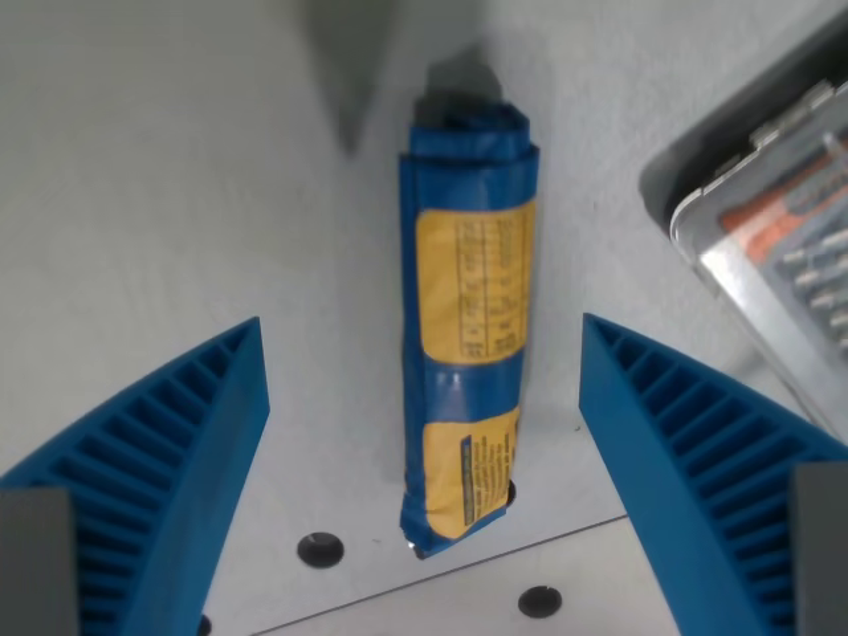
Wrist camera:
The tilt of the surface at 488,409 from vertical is 77 degrees.
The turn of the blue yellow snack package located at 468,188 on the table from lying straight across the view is 89 degrees.
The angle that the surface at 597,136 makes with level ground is 0 degrees.
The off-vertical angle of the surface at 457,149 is 64 degrees.
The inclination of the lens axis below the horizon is 63 degrees.
